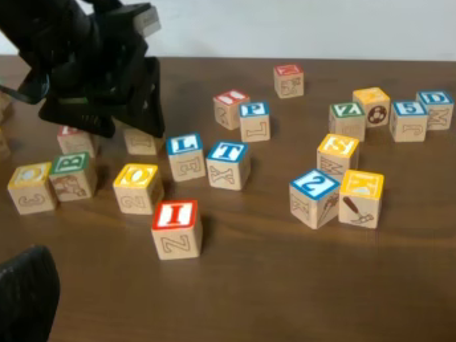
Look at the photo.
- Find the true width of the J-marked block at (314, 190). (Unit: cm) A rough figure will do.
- about 4 cm
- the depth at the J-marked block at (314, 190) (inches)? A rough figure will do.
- about 13 in
